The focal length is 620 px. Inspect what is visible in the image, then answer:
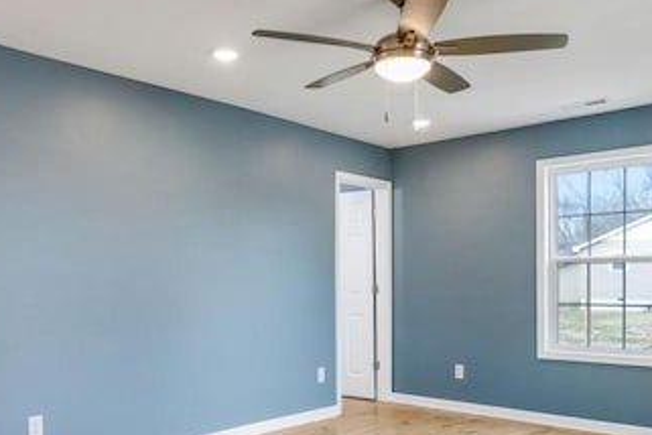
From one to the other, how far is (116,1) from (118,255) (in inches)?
64.2

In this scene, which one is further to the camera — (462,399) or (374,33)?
(462,399)

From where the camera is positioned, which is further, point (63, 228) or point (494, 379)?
point (494, 379)

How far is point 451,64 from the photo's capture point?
4.03 meters

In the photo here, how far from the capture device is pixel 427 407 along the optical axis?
5.92 m

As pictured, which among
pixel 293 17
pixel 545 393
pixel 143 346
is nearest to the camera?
pixel 293 17

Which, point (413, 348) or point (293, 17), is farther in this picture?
point (413, 348)

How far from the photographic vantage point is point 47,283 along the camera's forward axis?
3.65 meters

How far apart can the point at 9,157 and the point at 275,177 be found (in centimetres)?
218

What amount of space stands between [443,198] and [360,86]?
80.0 inches

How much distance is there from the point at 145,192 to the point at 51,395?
57.5 inches

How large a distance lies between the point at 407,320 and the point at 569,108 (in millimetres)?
2442

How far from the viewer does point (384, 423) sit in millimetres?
5266

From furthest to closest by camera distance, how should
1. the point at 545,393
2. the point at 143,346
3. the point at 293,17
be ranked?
the point at 545,393 → the point at 143,346 → the point at 293,17

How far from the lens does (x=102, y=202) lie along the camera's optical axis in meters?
3.99

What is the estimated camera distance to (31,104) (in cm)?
370

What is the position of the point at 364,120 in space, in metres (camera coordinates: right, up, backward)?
(0.32, 0.79, -5.38)

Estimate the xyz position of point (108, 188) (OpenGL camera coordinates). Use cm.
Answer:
(-142, 18, -403)

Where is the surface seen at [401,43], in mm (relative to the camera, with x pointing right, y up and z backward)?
(310, 716, -2729)

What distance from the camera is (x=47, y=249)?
3675mm

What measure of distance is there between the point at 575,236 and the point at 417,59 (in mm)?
3290

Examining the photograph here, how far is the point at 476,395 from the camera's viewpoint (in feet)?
18.7

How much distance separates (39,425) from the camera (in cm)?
351
